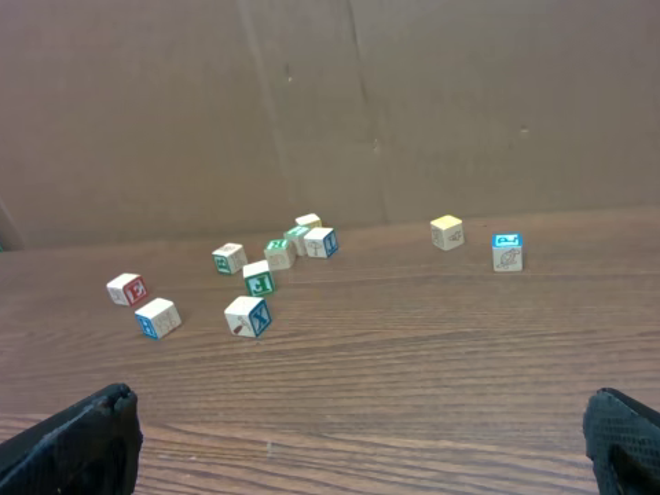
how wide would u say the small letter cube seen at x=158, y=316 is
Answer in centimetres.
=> 4.1 cm.
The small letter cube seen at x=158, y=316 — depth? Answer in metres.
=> 0.476 m.
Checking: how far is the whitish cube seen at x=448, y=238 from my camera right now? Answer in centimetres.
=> 54.2 cm.
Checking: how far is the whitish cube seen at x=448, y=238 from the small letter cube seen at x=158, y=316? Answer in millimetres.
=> 339 mm.
